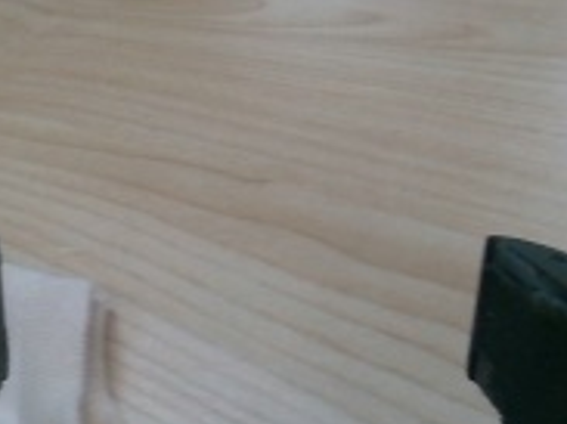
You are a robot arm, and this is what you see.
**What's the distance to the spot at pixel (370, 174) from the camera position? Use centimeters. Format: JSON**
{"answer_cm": 21.1}

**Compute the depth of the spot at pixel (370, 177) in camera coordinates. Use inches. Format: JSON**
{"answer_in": 8.3}

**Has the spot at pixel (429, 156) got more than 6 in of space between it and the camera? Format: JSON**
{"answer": true}

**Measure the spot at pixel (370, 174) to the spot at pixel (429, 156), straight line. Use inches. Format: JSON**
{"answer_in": 0.7}

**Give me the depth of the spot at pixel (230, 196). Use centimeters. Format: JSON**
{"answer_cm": 21.0}

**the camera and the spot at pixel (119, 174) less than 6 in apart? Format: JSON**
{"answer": false}

